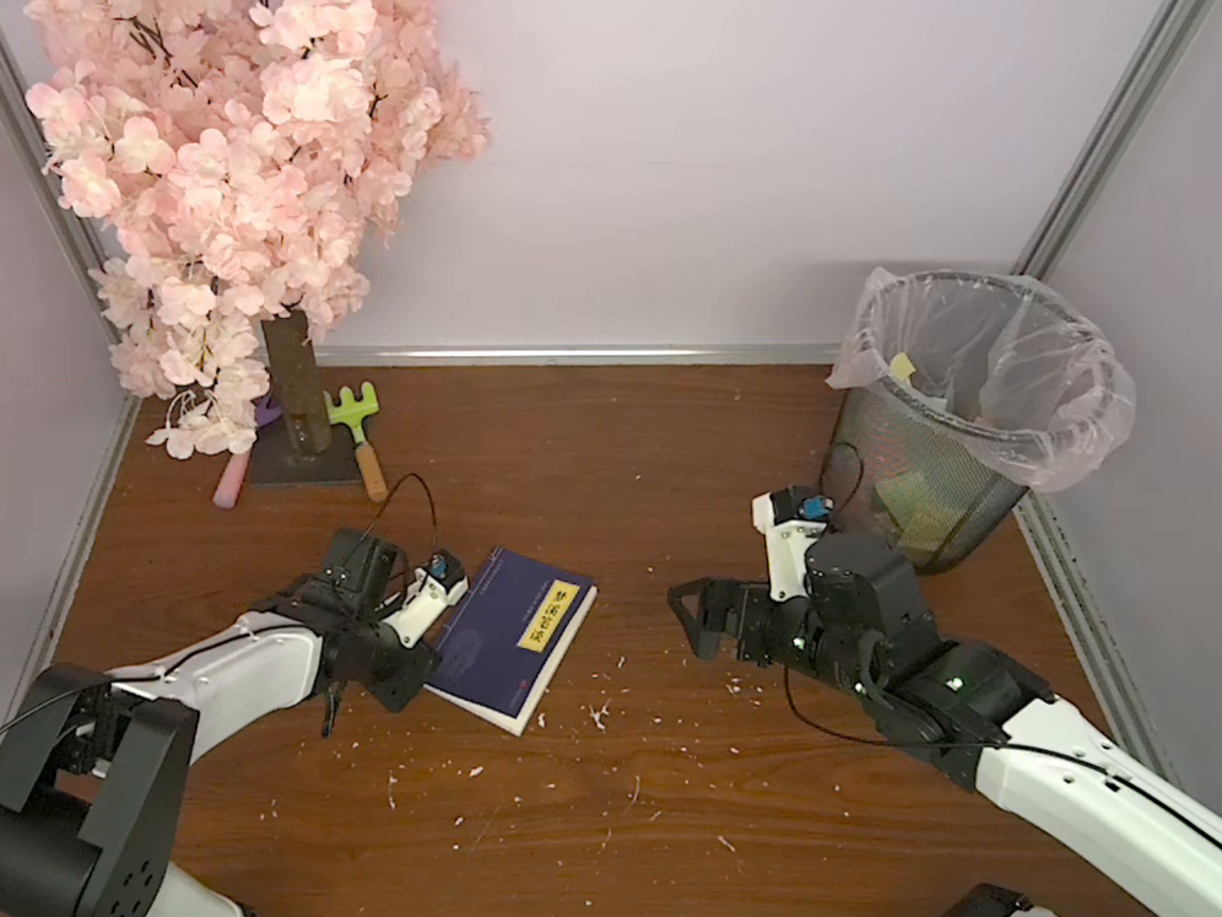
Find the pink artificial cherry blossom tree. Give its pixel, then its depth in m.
(264, 87), 0.627 m
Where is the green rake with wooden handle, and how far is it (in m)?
(350, 409), 1.164 m
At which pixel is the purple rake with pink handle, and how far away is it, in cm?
(228, 489), 108.1 cm
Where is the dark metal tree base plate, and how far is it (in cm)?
(285, 452), 113.1 cm
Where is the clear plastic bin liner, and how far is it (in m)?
(1021, 378), 0.936 m
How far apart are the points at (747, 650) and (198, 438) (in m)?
0.49
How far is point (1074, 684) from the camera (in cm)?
94.5
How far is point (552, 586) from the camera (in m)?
0.99
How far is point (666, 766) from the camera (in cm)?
87.9
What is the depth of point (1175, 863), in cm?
45.6
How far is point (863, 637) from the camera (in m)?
0.61
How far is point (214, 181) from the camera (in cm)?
59.9
